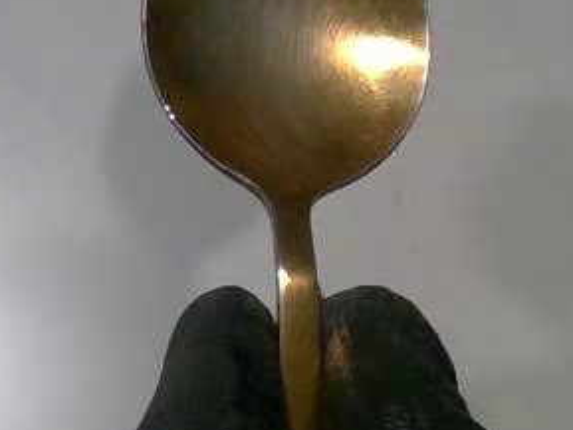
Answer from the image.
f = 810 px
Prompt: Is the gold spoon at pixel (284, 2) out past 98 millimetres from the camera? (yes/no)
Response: Yes

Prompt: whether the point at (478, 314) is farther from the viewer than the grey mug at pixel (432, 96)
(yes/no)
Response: Not in view

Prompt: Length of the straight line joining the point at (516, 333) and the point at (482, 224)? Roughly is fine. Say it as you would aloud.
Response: Thirty-two millimetres

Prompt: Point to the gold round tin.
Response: Not in view

